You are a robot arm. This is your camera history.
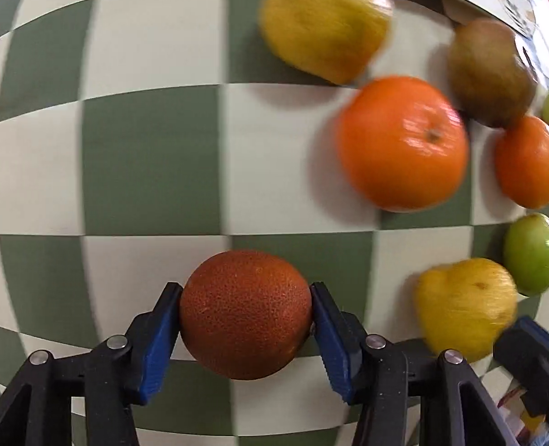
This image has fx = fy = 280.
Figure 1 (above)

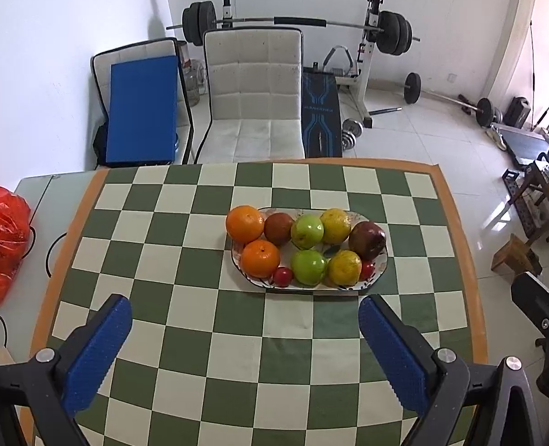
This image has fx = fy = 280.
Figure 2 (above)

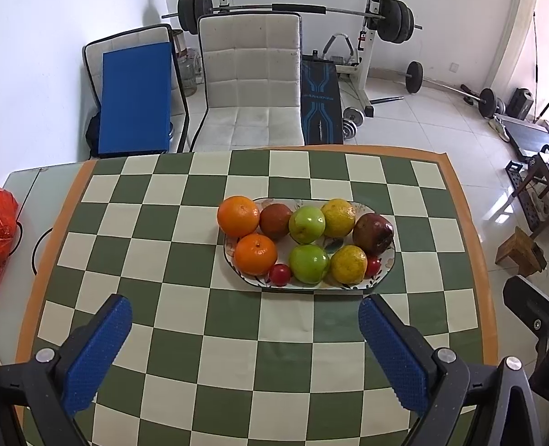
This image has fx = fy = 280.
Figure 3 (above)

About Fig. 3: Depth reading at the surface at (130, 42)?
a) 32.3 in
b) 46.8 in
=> a
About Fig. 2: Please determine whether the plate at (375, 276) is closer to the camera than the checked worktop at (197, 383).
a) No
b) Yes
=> a
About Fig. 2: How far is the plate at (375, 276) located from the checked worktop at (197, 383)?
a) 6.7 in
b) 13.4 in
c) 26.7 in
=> b
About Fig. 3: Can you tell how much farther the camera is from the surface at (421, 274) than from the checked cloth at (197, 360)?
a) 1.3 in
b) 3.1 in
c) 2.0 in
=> b
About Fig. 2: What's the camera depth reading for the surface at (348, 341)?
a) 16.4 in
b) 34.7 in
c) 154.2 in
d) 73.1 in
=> a
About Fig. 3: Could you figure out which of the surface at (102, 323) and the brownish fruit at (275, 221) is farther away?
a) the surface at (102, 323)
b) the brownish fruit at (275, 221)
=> b
